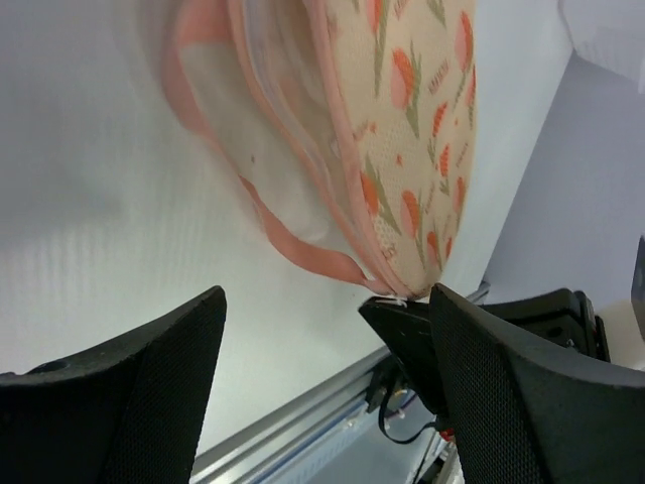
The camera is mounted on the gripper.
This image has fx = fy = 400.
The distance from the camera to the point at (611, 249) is 24.7 inches.
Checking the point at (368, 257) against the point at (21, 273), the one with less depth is the point at (21, 273).
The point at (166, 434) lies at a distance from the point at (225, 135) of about 5.2 inches.
